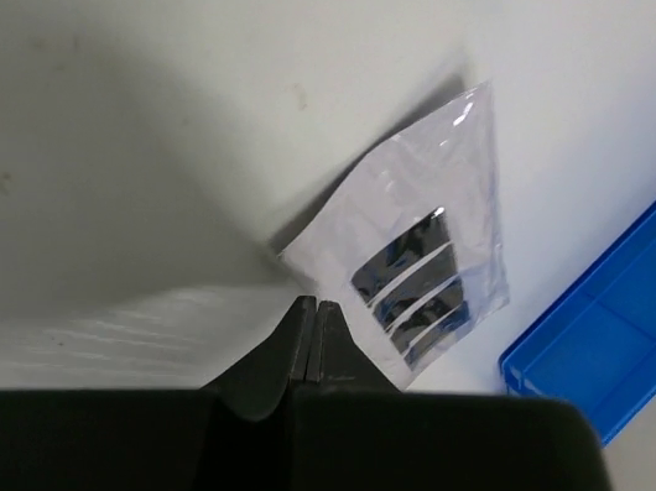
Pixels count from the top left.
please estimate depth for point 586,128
It's roughly 8.7 inches from the lens.
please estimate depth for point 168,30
It's roughly 3.5 inches from the lens.
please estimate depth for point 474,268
It's roughly 8.9 inches from the lens.
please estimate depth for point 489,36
It's roughly 5.7 inches from the lens.
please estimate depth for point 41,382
It's roughly 4.6 inches from the lens.
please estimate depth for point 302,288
It's roughly 6.2 inches from the lens.
